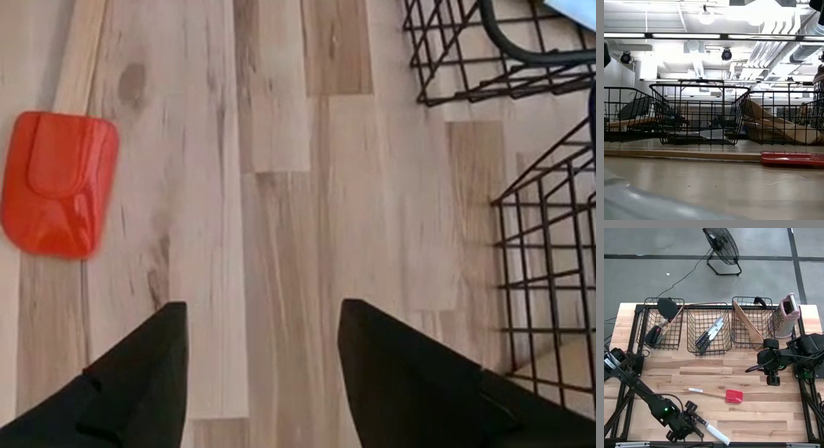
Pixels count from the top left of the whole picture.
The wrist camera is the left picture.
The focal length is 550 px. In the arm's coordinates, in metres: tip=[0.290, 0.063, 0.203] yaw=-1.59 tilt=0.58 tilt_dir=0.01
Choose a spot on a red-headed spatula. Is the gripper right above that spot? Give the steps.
Red-headed spatula: at (61, 185)
Spot straight below the gripper: (244, 340)
Error right in the image ≈ -0.107 m
Error up in the image ≈ 0.086 m
Image right, in the arm's axes = (cos(yaw), sin(yaw)) = (cos(-1.59), sin(-1.59)) = (-0.019, -1.000)
Image up, in the arm's axes = (-sin(yaw), cos(yaw)) = (1.000, -0.019)
Move = error right * image right + error up * image up = -0.107 * (-0.019, -1.000) + 0.086 * (1.000, -0.019) = (0.088, 0.105) m
Target = tip + move = (0.290, 0.063) + (0.088, 0.105) = (0.378, 0.168) m
Length of the move = sqrt(0.088^2 + 0.105^2) = 0.137 m
Lined up (within 0.02 m)? 0.137 >= 0.02, so no
